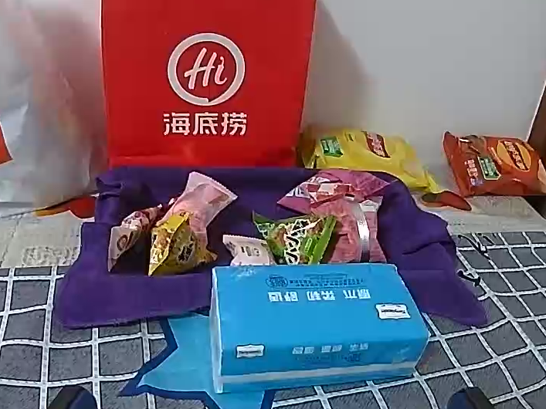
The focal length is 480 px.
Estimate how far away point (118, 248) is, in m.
0.39
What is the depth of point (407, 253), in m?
0.49
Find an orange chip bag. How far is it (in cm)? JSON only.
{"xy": [488, 167], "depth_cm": 65.4}
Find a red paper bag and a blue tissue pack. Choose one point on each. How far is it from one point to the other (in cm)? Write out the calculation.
Red paper bag: at (205, 48), depth ≈ 46.9 cm
Blue tissue pack: at (286, 326), depth ≈ 32.8 cm
Offset in the image plane ≈ 28.5 cm
Depth offset = 46.9 − 32.8 = 14.1 cm
Straight-line distance = √(offset in the image plane² + depth offset²) = √(28.5² + 14.1²) = 31.8 cm
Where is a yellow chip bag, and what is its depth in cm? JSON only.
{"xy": [325, 149], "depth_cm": 60.0}
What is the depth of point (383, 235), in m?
0.52
